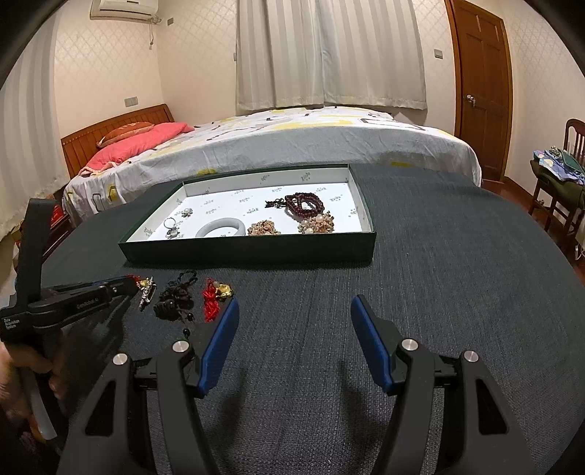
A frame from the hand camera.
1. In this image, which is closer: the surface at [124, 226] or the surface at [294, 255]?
surface at [294, 255]
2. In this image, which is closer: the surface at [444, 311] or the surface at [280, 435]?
surface at [280, 435]
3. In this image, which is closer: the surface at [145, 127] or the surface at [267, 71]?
surface at [145, 127]
